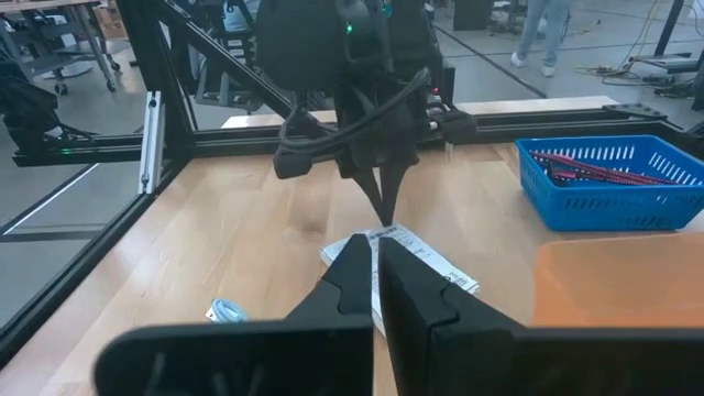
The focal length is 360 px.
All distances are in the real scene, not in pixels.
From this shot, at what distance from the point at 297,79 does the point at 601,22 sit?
518.6 cm

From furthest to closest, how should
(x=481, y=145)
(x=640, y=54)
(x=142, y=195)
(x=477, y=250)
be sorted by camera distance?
(x=640, y=54) > (x=481, y=145) > (x=142, y=195) > (x=477, y=250)

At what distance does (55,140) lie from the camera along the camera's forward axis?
1.912 ft

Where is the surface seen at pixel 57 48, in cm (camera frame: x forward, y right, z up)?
(351.4, -288.4, 144.4)

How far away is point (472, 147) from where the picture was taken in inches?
21.01

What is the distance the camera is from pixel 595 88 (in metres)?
3.118

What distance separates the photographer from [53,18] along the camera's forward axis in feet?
11.111

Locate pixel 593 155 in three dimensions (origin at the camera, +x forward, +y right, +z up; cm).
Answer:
(41.6, 28.3, 4.7)

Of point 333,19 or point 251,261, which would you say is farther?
point 251,261

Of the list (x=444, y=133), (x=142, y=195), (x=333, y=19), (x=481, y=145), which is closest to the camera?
(x=333, y=19)

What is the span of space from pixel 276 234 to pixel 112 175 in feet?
7.595

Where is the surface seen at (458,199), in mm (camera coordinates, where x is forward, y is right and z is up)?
(416, 124, -5)

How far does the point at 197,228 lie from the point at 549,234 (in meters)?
0.372

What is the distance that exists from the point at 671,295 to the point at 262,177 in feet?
1.445

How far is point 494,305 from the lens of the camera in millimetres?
285

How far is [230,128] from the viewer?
0.598 m

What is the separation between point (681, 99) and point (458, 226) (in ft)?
12.155

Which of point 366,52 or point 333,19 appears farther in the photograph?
point 366,52

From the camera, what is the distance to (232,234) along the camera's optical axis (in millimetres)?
388

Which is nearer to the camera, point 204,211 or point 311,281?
point 311,281

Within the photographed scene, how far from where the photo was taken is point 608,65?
11.529 ft

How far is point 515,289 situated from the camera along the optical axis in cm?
29.7

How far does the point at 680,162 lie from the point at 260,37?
0.417 meters
